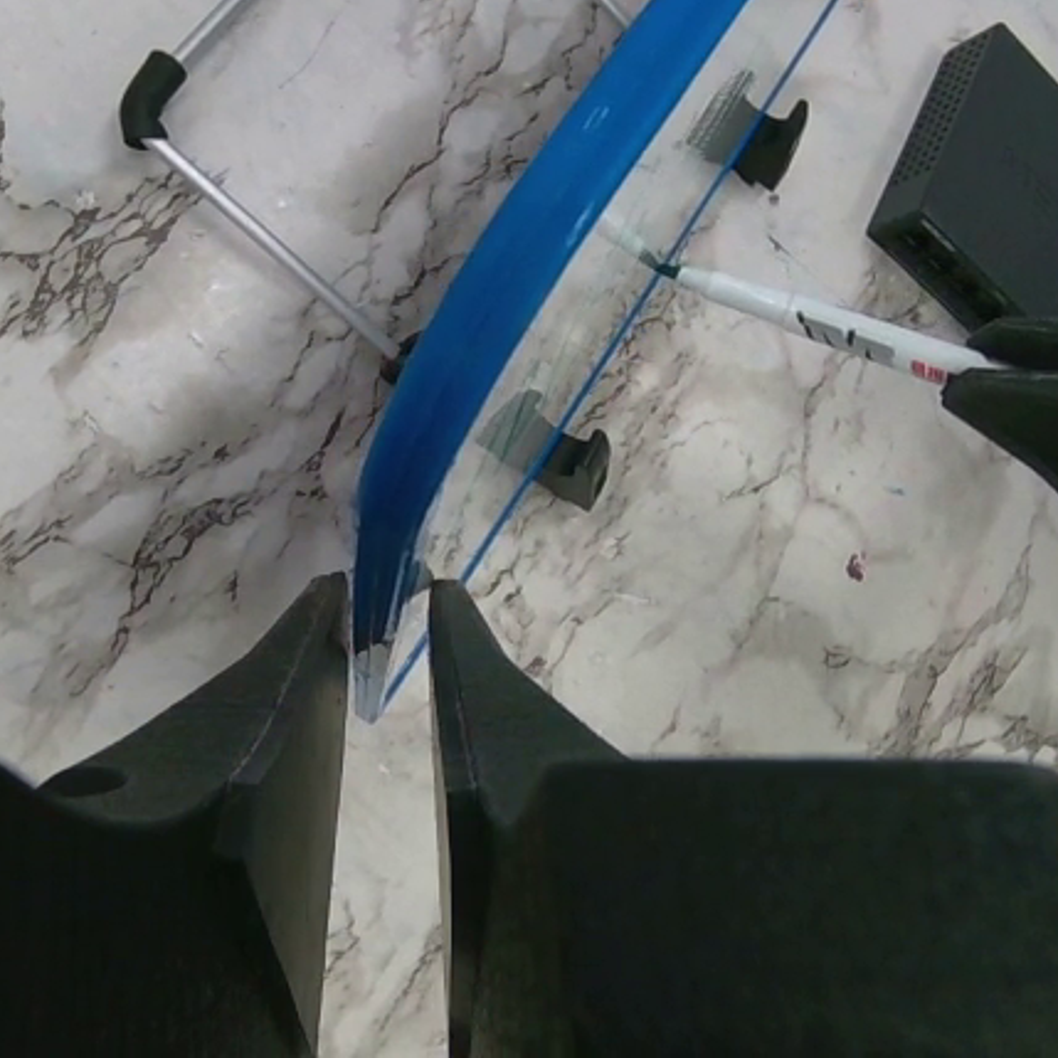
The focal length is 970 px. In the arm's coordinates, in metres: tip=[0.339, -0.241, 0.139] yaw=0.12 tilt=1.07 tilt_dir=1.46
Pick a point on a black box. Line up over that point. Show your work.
Black box: at (1029, 196)
Where the gripper would land: (233, 611)
Error right in the image ≈ 0.292 m
Error up in the image ≈ 0.158 m
Image right, in the arm's axes = (cos(yaw), sin(yaw)) = (cos(0.12), sin(0.12)) = (0.993, 0.120)
Image up, in the arm's axes = (-sin(yaw), cos(yaw)) = (-0.120, 0.993)
Move = error right × image right + error up × image up = 0.292 × (0.993, 0.120) + 0.158 × (-0.120, 0.993) = (0.271, 0.192) m
New position = tip + move = (0.339, -0.241) + (0.271, 0.192) = (0.610, -0.049) m
Length of the move = √(0.271² + 0.192²) = 0.332 m
Lined up already (within 0.02 m)? 0.332 ≥ 0.02, so no
